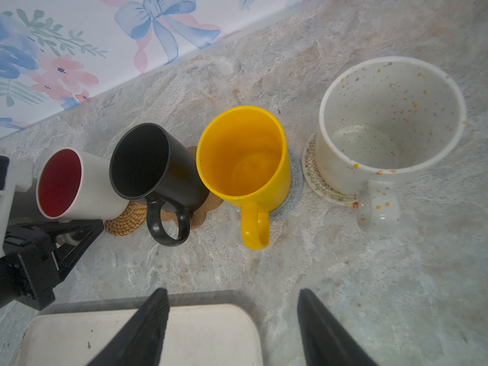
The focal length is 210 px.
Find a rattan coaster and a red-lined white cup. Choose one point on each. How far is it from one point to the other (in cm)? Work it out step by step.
Rattan coaster: at (130, 219), depth ≈ 32.3 cm
Red-lined white cup: at (66, 172), depth ≈ 28.4 cm
Gap in the image plane ≈ 9.7 cm
Depth gap = 32.3 - 28.4 = 3.9 cm
Total distance = √(gap in the image plane² + depth gap²) = √(9.7² + 3.9²) = 10.5 cm
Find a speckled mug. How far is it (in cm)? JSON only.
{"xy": [393, 122], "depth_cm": 20.6}
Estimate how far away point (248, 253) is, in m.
0.254
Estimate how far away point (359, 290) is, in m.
0.208
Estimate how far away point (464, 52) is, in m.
0.234
